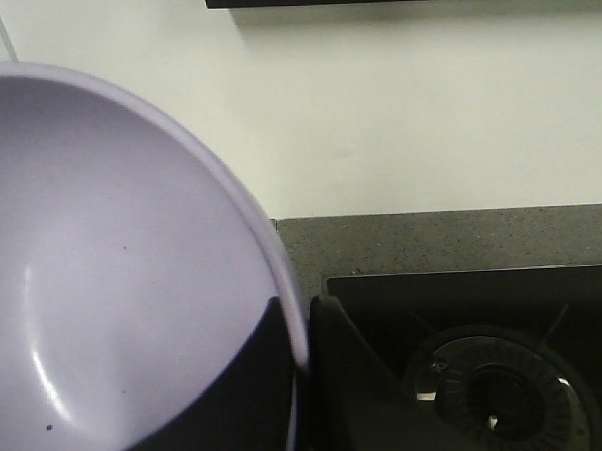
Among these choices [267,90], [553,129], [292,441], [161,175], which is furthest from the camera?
[553,129]

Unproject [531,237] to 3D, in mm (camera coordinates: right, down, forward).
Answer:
(282, 15, 612)

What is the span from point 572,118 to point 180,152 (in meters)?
0.550

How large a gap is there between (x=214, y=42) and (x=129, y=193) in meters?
0.384

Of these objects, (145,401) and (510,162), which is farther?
(510,162)

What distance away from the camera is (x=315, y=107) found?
1.793 feet

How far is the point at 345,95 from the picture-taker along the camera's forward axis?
537 millimetres

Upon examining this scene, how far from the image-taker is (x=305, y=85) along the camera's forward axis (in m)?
0.526

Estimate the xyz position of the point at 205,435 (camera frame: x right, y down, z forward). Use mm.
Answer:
(-12, 27, 65)

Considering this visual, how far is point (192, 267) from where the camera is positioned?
149 millimetres

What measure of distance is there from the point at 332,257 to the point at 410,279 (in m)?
0.095

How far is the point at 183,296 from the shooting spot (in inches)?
5.99

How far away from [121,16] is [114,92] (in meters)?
0.415

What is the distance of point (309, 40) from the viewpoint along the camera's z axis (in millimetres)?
491

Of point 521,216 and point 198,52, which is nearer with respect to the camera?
point 198,52

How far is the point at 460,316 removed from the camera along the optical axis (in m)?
0.531

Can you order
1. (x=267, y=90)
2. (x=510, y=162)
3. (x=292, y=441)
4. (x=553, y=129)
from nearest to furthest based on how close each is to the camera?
(x=292, y=441) → (x=267, y=90) → (x=553, y=129) → (x=510, y=162)

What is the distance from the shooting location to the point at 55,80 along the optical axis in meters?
0.116

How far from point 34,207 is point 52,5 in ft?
1.289

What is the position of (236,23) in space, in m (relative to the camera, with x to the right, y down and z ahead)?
(-0.061, -0.195, 0.477)

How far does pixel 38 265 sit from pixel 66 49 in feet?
1.335

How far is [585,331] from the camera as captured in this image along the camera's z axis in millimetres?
511

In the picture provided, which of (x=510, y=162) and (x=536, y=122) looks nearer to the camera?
(x=536, y=122)
